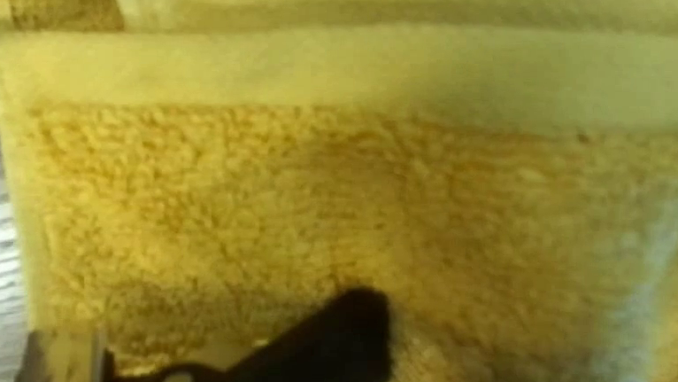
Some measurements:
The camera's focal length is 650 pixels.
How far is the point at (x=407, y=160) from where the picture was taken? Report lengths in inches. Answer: 4.8 inches, roughly.
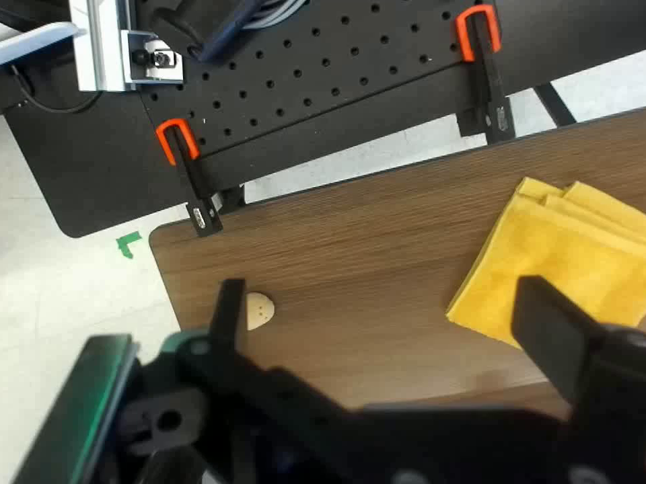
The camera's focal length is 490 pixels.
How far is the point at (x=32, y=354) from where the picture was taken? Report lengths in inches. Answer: 57.8 inches, roughly.
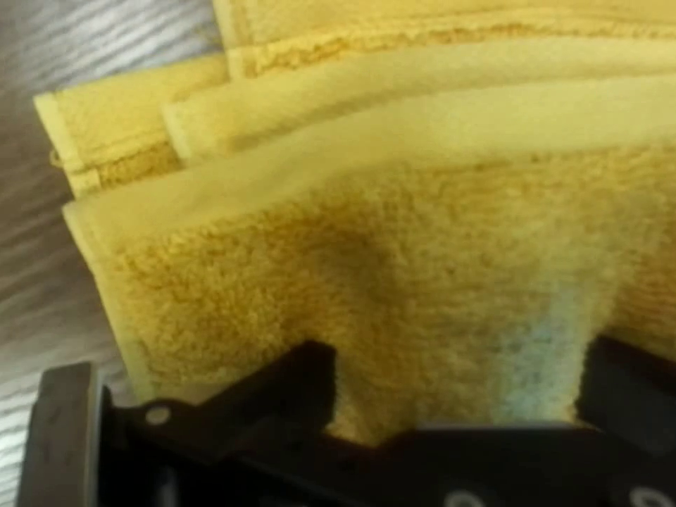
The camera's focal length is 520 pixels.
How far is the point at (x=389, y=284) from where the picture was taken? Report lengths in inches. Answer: 5.0 inches, roughly.
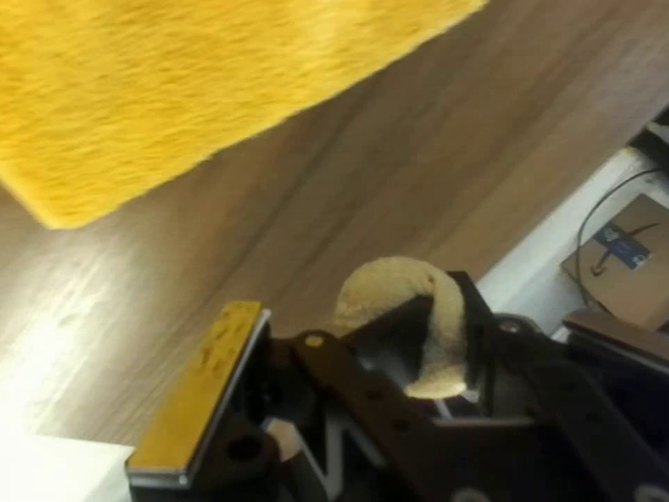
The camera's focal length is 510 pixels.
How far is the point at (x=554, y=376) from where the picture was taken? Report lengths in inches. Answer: 3.9 inches, roughly.
